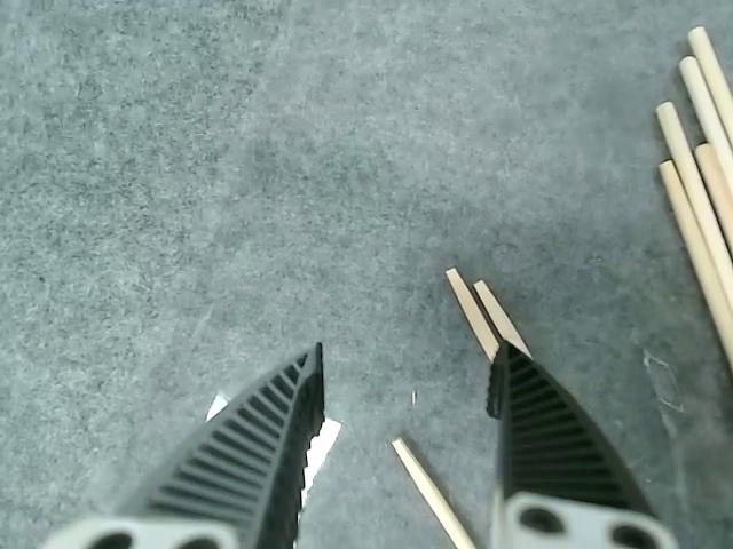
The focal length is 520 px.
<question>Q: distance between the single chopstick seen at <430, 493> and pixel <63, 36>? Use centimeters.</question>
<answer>23.5 cm</answer>
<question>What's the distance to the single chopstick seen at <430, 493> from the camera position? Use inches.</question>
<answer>7.4 in</answer>
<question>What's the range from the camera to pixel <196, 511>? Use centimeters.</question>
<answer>7.7 cm</answer>
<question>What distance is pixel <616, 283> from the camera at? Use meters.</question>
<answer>0.189 m</answer>
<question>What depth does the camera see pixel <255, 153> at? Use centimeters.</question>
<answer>20.5 cm</answer>
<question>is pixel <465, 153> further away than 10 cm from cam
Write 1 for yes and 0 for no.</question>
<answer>1</answer>
